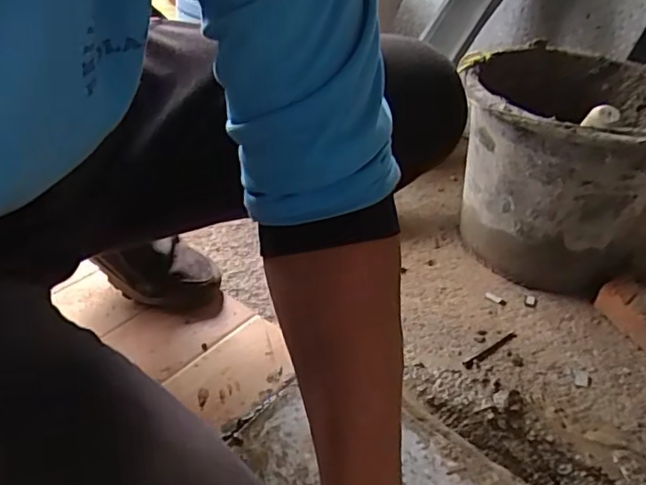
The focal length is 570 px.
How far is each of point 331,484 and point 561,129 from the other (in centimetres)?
50.3

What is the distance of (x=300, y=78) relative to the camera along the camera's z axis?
0.295 metres

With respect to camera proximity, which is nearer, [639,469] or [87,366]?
[87,366]

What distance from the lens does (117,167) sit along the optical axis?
0.417 meters

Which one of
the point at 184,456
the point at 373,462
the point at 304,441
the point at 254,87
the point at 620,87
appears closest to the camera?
the point at 184,456

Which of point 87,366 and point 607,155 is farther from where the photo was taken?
point 607,155

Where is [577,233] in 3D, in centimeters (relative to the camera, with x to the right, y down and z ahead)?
(32.5, -1.2, 74.1)

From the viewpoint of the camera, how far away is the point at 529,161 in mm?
724

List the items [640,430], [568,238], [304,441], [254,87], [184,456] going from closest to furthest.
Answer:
[184,456], [254,87], [304,441], [640,430], [568,238]

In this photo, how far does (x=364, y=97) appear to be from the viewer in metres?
0.321

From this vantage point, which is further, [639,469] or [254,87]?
[639,469]

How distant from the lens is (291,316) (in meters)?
0.371

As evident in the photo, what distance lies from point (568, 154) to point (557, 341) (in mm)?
244

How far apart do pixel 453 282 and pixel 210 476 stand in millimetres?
639

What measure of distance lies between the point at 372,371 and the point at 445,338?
40.5 cm

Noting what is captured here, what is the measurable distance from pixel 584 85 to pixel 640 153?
0.284 m

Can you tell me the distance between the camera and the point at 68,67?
241 mm

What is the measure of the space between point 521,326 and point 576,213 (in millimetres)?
163

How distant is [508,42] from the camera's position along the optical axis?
1154mm

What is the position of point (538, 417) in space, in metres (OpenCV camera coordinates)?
(0.228, 0.185, 0.613)

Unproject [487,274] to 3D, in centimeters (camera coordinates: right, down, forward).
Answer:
(24.3, 4.7, 85.1)

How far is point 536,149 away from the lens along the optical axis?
0.710 m

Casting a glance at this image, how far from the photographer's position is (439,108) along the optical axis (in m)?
0.513
